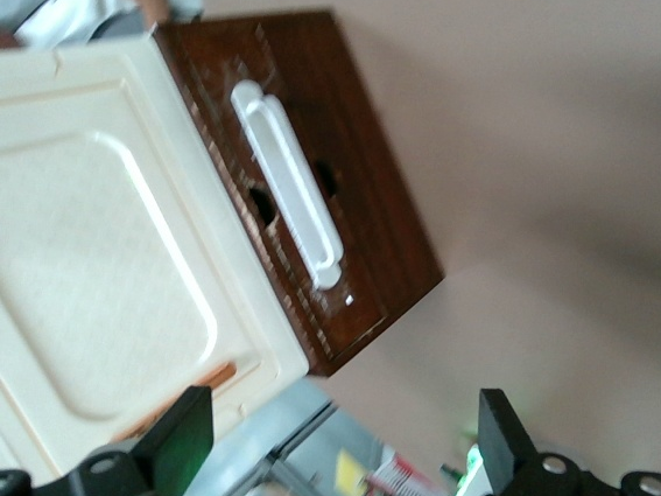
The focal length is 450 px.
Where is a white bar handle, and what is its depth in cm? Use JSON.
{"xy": [262, 116], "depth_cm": 41.8}
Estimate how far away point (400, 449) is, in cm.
85.2
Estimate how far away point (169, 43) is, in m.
0.384
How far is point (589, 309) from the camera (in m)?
0.467
